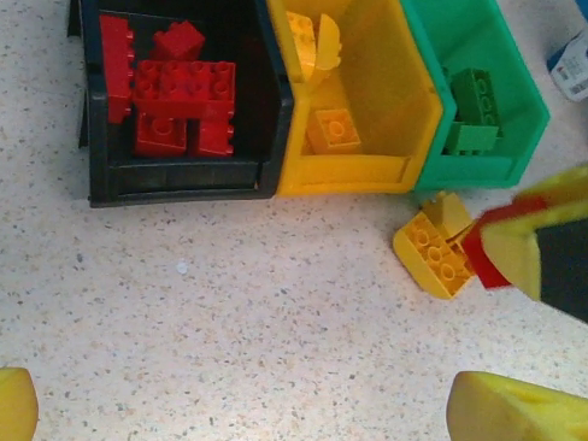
<question>Will the fingertips stop short of the yellow bin seen at (382, 82) if the gripper is pushed forward 20 centimeters? (Y/N)</question>
<answer>Y</answer>
<question>If the robot moves its gripper to the left, does the gripper head away from the yellow bin seen at (382, 82)? (Y/N)</question>
<answer>Y</answer>
